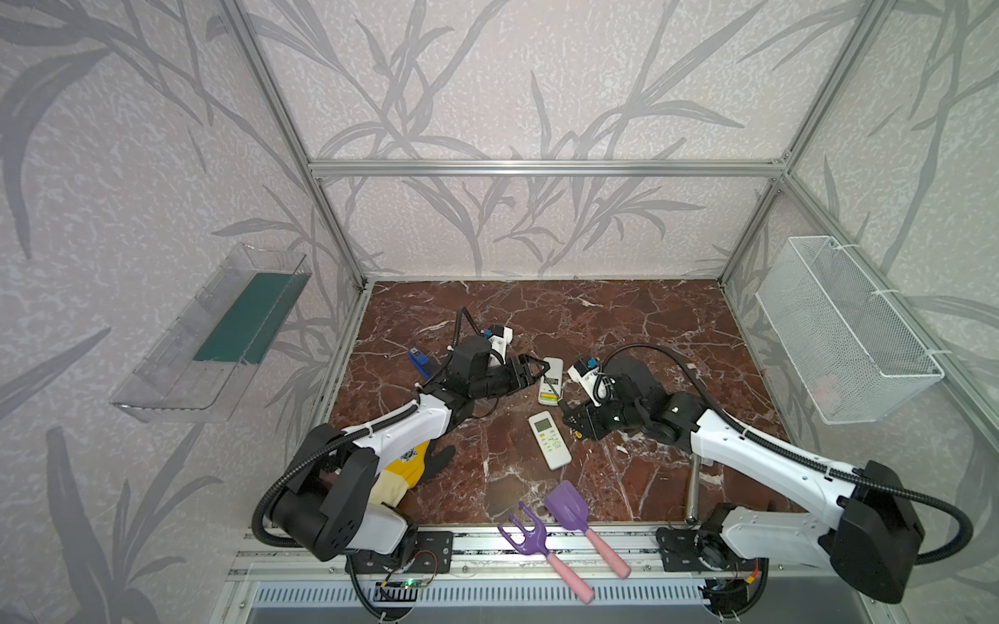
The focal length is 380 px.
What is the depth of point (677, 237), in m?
1.178
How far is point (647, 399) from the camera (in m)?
0.617
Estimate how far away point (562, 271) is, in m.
1.273
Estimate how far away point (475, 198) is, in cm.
106.9
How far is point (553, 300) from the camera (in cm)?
119.8
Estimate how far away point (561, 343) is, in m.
1.097
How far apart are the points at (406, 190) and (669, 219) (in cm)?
75.8
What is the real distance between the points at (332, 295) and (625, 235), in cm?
90.0
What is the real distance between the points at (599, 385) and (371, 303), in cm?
80.3
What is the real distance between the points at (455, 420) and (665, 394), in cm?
35.4
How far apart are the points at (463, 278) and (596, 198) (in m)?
0.494
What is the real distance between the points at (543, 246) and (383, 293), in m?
0.531
